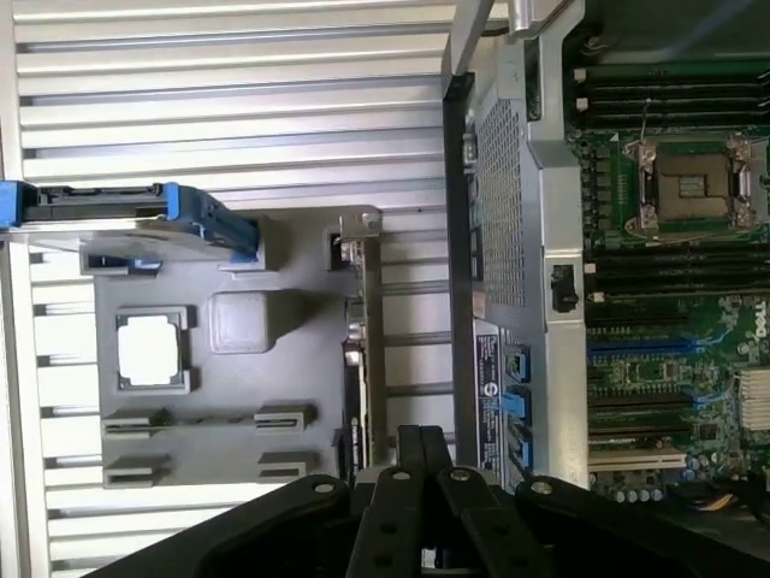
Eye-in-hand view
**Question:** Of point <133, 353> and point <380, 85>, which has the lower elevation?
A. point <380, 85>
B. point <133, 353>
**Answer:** A

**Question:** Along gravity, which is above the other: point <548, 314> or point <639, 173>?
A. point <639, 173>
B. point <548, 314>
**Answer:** B

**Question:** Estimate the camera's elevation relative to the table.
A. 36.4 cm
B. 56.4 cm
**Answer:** A

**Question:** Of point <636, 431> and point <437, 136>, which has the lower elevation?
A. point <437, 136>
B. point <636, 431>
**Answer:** A

